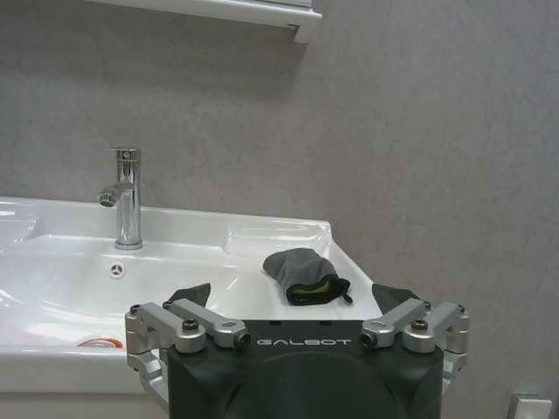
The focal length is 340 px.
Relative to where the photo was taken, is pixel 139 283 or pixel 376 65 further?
pixel 376 65

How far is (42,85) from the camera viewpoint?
2.130 feet

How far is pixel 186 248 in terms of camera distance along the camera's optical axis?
2.222 ft

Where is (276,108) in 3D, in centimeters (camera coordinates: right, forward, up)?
(0.5, 69.3, 21.0)

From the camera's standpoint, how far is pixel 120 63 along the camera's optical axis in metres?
0.65

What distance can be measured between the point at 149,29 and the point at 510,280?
3.148ft

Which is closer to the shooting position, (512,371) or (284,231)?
(284,231)

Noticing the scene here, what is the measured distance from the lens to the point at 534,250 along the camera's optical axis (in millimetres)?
788

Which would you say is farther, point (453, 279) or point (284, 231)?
point (453, 279)

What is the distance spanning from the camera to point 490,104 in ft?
2.38

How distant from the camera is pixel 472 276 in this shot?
788mm

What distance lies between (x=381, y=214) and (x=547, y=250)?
41.7cm

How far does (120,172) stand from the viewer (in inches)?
23.80

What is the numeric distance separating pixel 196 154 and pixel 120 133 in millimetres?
152

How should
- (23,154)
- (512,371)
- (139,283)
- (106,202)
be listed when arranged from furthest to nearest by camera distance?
(512,371)
(23,154)
(139,283)
(106,202)

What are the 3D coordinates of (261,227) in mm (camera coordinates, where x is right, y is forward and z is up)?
(-25, 703, -32)

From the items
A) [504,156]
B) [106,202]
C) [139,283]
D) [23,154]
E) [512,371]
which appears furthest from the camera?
[512,371]

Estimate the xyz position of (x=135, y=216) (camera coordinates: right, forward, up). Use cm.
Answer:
(-25.6, 63.1, -0.7)

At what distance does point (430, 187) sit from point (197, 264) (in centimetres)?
52.0

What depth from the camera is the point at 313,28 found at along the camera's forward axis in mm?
602

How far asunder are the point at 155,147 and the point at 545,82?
84.1cm

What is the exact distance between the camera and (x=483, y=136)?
0.74 m

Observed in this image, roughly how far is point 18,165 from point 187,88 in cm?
36.7
